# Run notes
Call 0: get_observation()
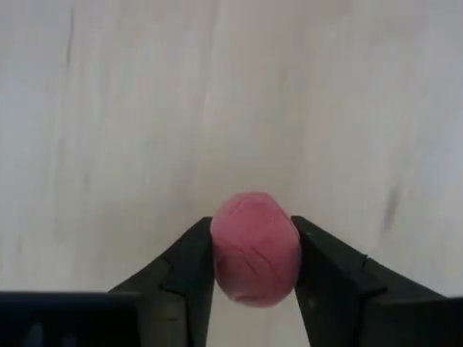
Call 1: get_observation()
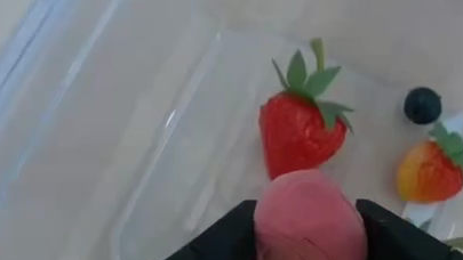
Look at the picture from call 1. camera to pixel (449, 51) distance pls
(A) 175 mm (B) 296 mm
(A)
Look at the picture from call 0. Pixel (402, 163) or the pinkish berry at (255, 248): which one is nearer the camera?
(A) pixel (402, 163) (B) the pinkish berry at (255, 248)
(B)
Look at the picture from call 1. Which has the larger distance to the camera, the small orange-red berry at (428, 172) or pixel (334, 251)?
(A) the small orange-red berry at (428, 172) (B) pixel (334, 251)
(A)
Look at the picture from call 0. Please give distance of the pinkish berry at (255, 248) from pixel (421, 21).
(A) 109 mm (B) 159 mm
(B)
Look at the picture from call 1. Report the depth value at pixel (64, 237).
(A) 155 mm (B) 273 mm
(A)
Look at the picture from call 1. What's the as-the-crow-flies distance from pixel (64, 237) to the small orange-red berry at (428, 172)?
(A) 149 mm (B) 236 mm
(A)
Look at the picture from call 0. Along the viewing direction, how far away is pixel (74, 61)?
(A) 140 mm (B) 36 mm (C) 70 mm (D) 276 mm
(A)
